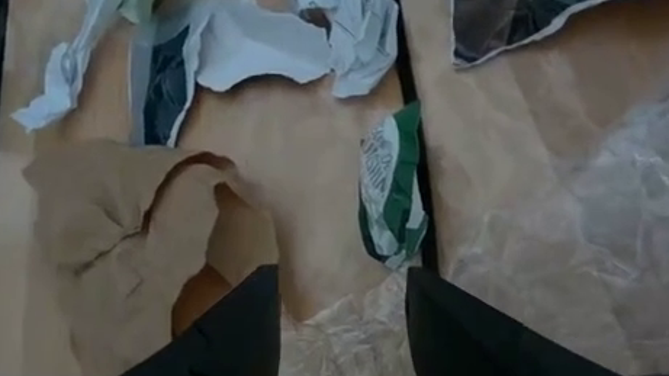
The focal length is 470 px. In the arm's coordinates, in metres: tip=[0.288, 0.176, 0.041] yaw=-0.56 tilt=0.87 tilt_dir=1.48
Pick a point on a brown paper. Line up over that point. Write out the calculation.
Brown paper: at (153, 234)
Going straight down, the gripper lands at: (384, 310)
Offset right in the image ~ -0.078 m
Offset up in the image ~ 0.031 m
Image right, in the arm's axes = (cos(yaw), sin(yaw)) = (cos(-0.56), sin(-0.56)) = (0.847, -0.531)
Image up, in the arm's axes = (-sin(yaw), cos(yaw)) = (0.531, 0.847)
Move = offset right * image right + offset up * image up = -0.078 * (0.847, -0.531) + 0.031 * (0.531, 0.847) = (-0.050, 0.068) m
Target = tip + move = (0.288, 0.176) + (-0.050, 0.068) = (0.238, 0.244) m
Length of the move = sqrt((-0.050)**2 + 0.068**2) = 0.084 m
Lined up to begin with (within 0.02 m)? 0.084 >= 0.02, so no
